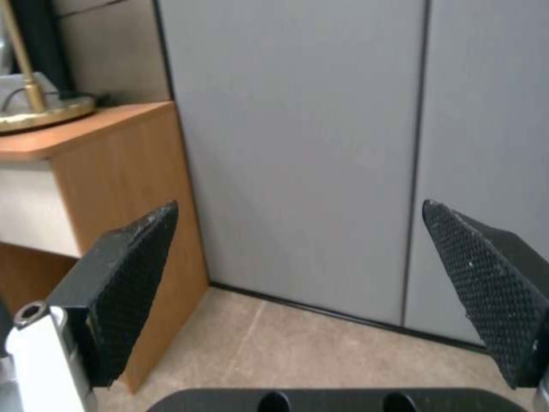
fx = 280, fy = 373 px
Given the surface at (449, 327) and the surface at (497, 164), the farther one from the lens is the surface at (449, 327).
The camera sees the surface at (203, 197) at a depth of 79.3 cm.
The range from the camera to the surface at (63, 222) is 51.6 cm.
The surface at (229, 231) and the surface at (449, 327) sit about 57.3 cm from each other.
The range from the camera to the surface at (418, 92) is 49.4 cm.
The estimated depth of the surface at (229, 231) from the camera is 79.6 cm.
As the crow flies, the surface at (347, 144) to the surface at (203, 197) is 42.1 cm.
